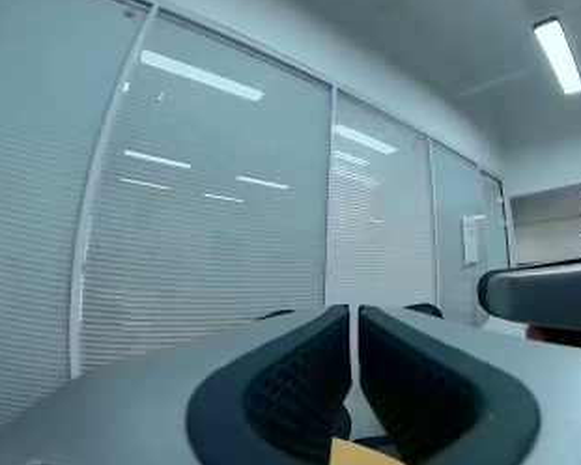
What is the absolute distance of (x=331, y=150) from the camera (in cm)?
156.6

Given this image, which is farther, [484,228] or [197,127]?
[484,228]

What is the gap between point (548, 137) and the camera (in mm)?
2676

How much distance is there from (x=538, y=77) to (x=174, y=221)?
391.1 centimetres

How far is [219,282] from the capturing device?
4.071 ft

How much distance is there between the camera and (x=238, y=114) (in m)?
1.29

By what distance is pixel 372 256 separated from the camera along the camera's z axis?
66.73 inches

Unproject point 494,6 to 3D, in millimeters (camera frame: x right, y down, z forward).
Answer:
(1779, -2009, 1578)

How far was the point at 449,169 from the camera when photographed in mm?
2292

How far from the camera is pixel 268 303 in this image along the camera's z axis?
134.8cm

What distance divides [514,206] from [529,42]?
8.153ft

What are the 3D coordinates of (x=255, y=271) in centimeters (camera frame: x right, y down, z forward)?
(-16.1, 17.8, 132.0)

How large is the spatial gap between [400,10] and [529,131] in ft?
8.66

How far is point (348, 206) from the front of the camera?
1.61 m

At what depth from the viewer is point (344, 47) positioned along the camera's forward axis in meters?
1.69

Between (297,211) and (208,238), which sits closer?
(208,238)

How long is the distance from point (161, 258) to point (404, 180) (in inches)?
63.56

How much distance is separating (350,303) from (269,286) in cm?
50.6

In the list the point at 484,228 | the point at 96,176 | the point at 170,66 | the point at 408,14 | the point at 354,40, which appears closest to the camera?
the point at 96,176

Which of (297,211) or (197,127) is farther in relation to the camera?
(297,211)

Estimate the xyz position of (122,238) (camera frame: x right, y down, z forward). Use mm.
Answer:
(-642, 40, 1060)

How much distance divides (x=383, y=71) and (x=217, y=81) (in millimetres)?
1391

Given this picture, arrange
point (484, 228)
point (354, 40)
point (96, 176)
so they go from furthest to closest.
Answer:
1. point (484, 228)
2. point (354, 40)
3. point (96, 176)
